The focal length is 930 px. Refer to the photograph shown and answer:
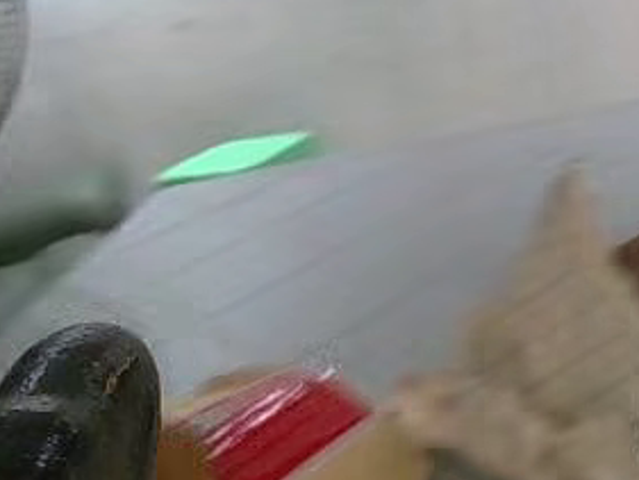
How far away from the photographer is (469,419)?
0.256 m

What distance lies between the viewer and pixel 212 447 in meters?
0.297

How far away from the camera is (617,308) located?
257 mm

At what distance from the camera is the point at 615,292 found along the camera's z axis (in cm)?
25.8

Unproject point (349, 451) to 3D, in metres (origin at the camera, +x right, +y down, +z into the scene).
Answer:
(0.009, 0.066, 0.285)

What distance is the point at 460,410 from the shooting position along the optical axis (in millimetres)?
259

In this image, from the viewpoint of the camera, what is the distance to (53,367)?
0.088 m

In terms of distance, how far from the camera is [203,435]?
297 mm

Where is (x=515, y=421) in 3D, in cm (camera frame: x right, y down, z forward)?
(5.4, 5.0, 24.9)

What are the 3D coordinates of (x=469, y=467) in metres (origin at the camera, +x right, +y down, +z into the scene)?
(0.044, 0.066, 0.264)

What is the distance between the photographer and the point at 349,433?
293 mm

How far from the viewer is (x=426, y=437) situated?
265mm
